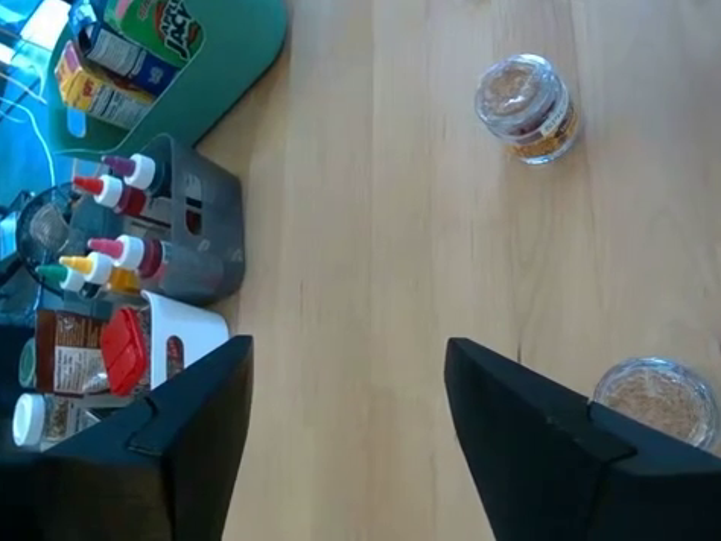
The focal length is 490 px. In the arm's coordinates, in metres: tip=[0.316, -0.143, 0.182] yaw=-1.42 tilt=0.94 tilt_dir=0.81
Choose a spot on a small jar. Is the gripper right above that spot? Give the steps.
Small jar: pixel (522, 99)
Going straight down, the gripper lands at: (568, 408)
Gap right in the image ≈ 0.018 m (measured in the arm's xy plane; from this camera angle, the point appears left of the landing spot)
Gap up in the image ≈ 0.141 m
Image right, in the arm's axes = (cos(yaw), sin(yaw)) = (cos(-1.42), sin(-1.42)) = (0.150, -0.989)
Image up, in the arm's axes = (-sin(yaw), cos(yaw)) = (0.989, 0.150)
Move = gap right × image right + gap up × image up = 0.018 × (0.150, -0.989) + 0.141 × (0.989, 0.150) = (0.142, 0.003) m
Target = tip + move = (0.316, -0.143) + (0.142, 0.003) = (0.458, -0.140) m
Length of the move = √(0.142² + 0.003²) = 0.142 m
Lined up (within 0.02 m)? 0.142 ≥ 0.02, so no
